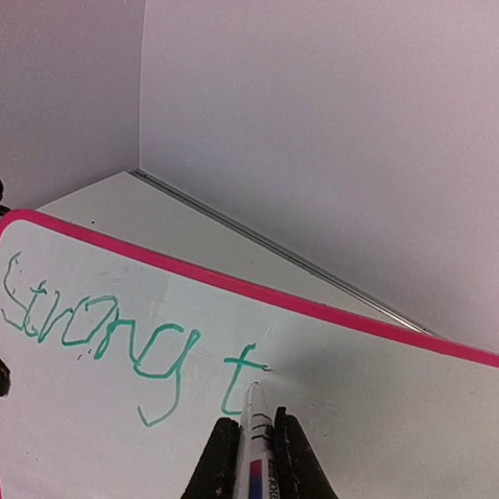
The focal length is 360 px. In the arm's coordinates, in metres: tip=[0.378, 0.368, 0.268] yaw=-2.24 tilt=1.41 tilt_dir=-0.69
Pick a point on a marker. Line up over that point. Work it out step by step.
Marker: pixel (256, 484)
Where the gripper would land: (262, 431)
Gap right in the image ≈ -0.006 m
Gap up in the image ≈ -0.024 m
Image right, in the arm's axes = (cos(yaw), sin(yaw)) = (cos(-2.24), sin(-2.24)) = (-0.620, -0.784)
Image up, in the arm's axes = (-sin(yaw), cos(yaw)) = (0.784, -0.620)
Move = gap right · image right + gap up · image up = -0.006 · (-0.620, -0.784) + (-0.024) · (0.784, -0.620) = (-0.015, 0.020) m
Goal = tip + move = (0.378, 0.368) + (-0.015, 0.020) = (0.363, 0.388) m
Distance to move = √((-0.015)² + 0.020²) = 0.025 m
Lined up already (within 0.02 m)? 0.025 ≥ 0.02, so no
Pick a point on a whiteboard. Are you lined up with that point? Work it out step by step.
Whiteboard: pixel (131, 345)
Where the gripper would land: (262, 431)
Gap right in the image ≈ -0.058 m
Gap up in the image ≈ 0.064 m
Image right, in the arm's axes = (cos(yaw), sin(yaw)) = (cos(-2.24), sin(-2.24)) = (-0.620, -0.784)
Image up, in the arm's axes = (-sin(yaw), cos(yaw)) = (0.784, -0.620)
Move = gap right · image right + gap up · image up = -0.058 · (-0.620, -0.784) + 0.064 · (0.784, -0.620) = (0.086, 0.006) m
Goal = tip + move = (0.378, 0.368) + (0.086, 0.006) = (0.464, 0.374) m
Distance to move = √(0.086² + 0.006²) = 0.086 m
Lined up (within 0.02 m)? 0.086 ≥ 0.02, so no
